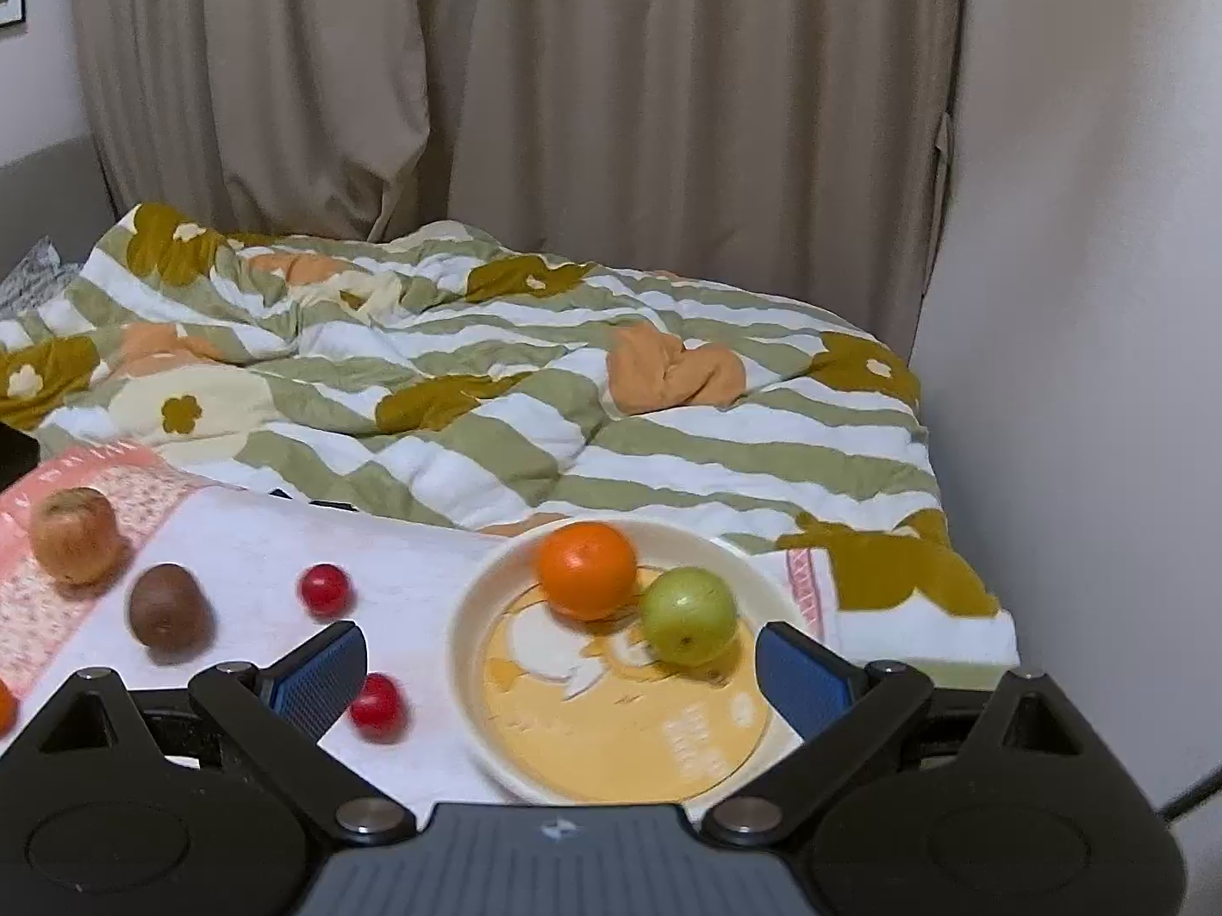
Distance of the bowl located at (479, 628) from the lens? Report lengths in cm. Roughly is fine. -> 35 cm
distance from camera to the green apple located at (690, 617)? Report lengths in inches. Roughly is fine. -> 13 in
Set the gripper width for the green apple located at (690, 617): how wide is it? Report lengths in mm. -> 53 mm
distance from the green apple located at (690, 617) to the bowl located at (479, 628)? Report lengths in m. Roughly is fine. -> 0.12 m
